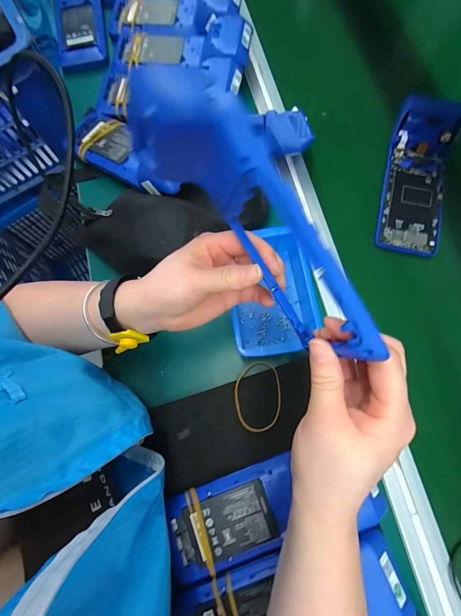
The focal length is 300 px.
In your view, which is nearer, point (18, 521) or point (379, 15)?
point (18, 521)

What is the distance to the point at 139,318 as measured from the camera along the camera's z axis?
0.267m

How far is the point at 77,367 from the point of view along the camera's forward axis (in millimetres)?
288

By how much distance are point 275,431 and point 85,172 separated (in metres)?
0.456

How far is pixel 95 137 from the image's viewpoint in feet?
1.462

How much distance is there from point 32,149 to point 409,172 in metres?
0.581

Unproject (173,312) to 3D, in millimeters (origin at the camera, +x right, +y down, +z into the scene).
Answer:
(-48, 5, 253)

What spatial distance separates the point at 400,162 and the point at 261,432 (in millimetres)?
417

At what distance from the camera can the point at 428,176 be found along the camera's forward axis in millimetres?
437

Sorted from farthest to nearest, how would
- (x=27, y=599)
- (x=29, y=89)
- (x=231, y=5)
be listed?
1. (x=231, y=5)
2. (x=29, y=89)
3. (x=27, y=599)

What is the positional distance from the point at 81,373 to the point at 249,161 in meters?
0.242

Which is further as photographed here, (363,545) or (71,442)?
(363,545)

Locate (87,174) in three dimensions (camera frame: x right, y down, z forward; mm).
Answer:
(-218, -201, 462)

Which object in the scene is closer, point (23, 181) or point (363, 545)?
point (363, 545)

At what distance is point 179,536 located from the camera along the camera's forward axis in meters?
0.314

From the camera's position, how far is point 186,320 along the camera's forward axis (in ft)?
0.885

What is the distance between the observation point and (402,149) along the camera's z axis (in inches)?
17.27

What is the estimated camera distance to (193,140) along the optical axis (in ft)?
0.573

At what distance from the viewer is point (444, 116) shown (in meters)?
0.417

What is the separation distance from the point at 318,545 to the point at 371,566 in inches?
5.65

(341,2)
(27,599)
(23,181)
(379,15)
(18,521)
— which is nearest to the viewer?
(27,599)

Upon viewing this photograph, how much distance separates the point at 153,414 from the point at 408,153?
498 mm

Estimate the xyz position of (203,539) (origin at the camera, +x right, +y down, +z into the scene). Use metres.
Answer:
(-0.028, 0.240, 0.308)
